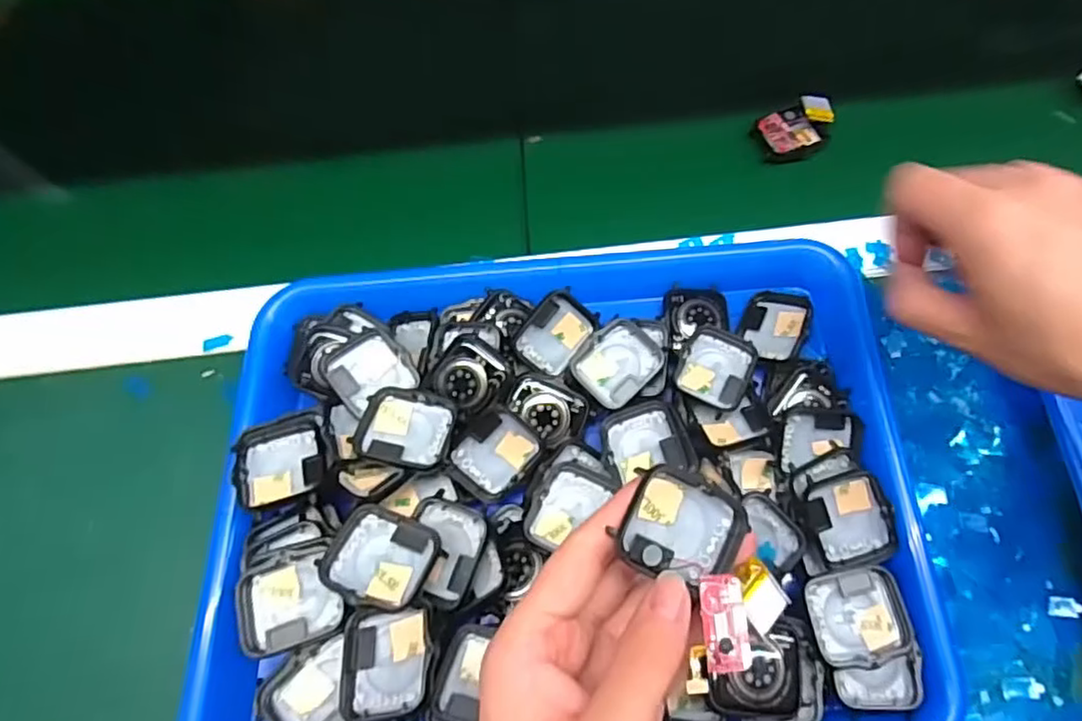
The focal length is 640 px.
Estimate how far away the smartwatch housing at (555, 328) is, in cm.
34.2
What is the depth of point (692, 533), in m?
0.23
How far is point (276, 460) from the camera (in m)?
0.30
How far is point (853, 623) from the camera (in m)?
0.28
